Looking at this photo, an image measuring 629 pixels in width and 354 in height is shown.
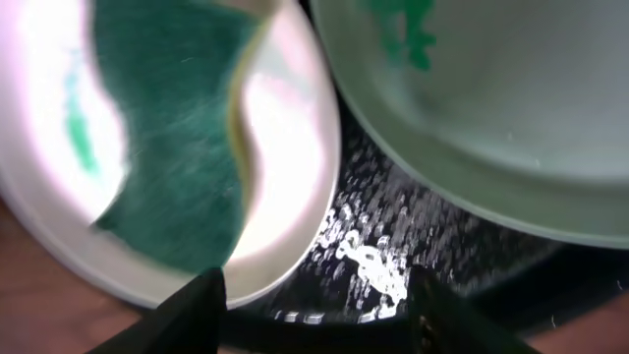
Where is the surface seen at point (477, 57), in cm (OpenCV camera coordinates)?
(6.1, -4.4, 11.7)

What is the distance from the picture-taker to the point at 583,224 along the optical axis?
0.12 m

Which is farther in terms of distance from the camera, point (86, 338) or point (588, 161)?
point (86, 338)

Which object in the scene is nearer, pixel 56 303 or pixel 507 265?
pixel 507 265

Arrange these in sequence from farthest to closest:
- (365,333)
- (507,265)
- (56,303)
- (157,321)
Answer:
1. (56,303)
2. (365,333)
3. (507,265)
4. (157,321)

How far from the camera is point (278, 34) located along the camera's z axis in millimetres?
119

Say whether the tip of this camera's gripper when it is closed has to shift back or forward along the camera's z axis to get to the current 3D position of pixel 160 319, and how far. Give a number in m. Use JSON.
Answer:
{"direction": "back", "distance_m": 0.032}

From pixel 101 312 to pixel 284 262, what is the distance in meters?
0.16

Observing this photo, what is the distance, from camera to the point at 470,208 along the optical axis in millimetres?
121

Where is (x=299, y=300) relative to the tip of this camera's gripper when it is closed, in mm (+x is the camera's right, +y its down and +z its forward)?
(-7, 34, 80)

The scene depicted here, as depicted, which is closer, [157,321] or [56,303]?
[157,321]

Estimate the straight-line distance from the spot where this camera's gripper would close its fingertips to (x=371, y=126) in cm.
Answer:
6.3

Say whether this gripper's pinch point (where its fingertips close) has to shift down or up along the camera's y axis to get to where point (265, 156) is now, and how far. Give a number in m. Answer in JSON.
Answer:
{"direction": "up", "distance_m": 0.043}

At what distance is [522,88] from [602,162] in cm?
3.9

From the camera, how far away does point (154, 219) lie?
0.17 metres

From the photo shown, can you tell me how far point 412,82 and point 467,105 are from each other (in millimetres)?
23

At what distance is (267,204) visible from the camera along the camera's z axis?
0.16 meters

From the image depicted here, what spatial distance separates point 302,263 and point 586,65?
141mm

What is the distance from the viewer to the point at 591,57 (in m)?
0.11

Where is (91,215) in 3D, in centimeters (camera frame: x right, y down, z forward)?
(-12.7, 2.3, 18.3)

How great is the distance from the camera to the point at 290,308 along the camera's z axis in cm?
17.8

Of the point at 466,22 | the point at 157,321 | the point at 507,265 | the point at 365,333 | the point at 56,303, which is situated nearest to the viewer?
the point at 157,321

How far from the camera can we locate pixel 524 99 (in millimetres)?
117

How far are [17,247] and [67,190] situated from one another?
3.44 inches

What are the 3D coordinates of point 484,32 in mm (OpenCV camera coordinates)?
(62, -51, 114)

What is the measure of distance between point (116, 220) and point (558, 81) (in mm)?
217

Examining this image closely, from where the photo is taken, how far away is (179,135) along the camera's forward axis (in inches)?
5.94
